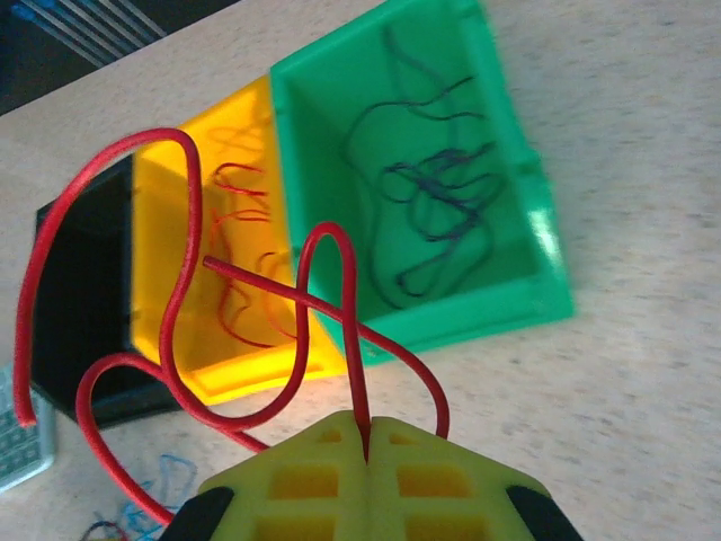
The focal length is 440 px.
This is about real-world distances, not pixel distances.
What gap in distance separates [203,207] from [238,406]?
0.506 ft

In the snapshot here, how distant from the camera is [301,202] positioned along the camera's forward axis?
0.753 feet

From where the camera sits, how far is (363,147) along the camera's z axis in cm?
30.5

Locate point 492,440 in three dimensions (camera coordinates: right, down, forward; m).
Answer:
(0.070, 0.089, 0.236)

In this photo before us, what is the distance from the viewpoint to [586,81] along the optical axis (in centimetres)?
25.4

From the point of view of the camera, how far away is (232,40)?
0.417 metres

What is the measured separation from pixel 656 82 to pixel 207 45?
390mm

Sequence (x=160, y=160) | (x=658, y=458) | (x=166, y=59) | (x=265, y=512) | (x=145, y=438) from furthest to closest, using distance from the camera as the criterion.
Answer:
(x=166, y=59)
(x=145, y=438)
(x=160, y=160)
(x=658, y=458)
(x=265, y=512)

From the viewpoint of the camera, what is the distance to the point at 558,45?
0.266 metres

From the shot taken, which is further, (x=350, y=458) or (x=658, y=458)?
(x=658, y=458)

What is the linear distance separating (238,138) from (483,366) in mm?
218

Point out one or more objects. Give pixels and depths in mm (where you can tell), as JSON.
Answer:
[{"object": "yellow bin", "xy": [152, 259], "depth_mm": 286}, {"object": "separated red cable", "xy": [352, 351]}]

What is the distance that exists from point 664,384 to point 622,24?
20.2cm

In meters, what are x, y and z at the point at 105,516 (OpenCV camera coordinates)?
(-0.210, 0.198, 0.357)

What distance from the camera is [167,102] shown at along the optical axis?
17.49 inches

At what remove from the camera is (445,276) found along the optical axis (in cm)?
26.3

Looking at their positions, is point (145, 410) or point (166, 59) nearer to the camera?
point (145, 410)

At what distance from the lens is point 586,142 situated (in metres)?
0.247
